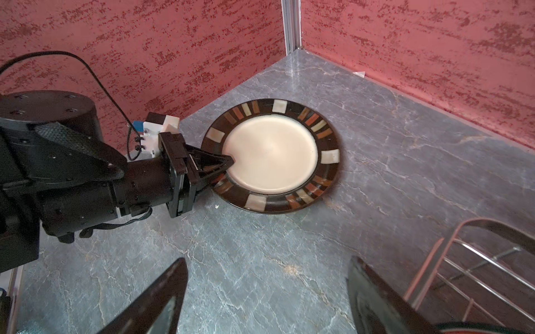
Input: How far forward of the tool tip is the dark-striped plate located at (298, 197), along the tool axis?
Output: That'd be 6.1 inches.
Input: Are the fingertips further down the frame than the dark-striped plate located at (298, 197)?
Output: Yes.
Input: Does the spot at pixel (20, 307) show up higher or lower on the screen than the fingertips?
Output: The spot at pixel (20, 307) is lower in the image.
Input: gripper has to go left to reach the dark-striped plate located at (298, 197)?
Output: no
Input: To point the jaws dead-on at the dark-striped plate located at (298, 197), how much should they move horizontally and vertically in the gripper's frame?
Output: Move 2.0 inches right and 3.0 inches down.
